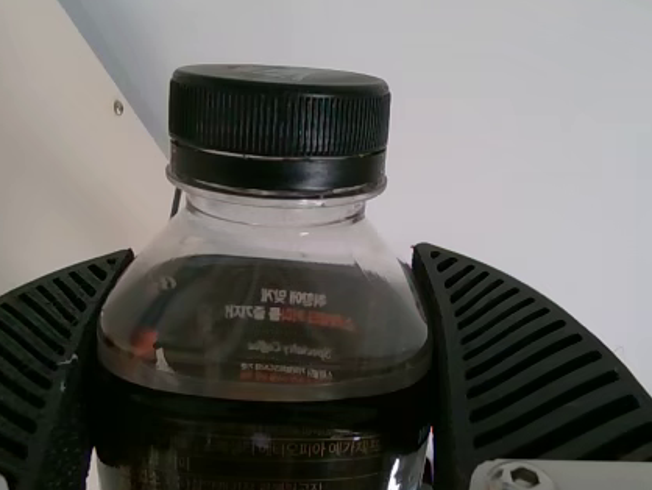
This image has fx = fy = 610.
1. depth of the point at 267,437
~8.5 cm.
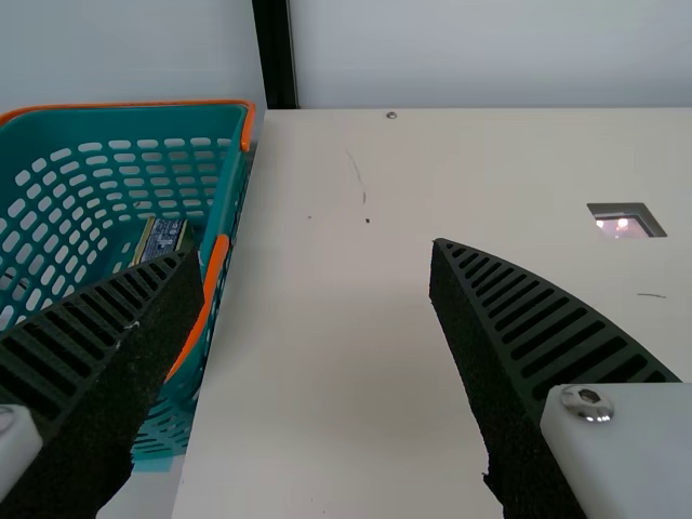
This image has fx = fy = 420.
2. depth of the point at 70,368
~8.2 cm.
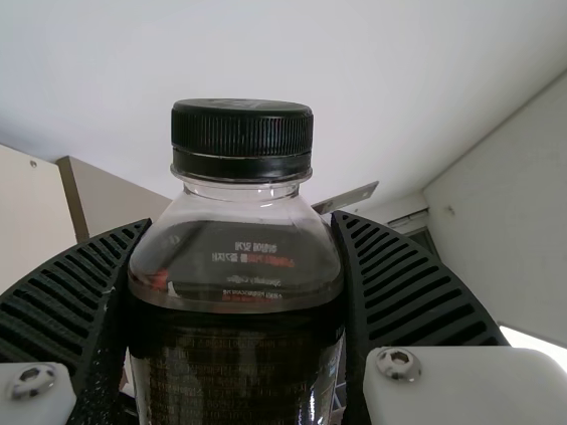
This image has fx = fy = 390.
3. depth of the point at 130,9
~55.8 cm.
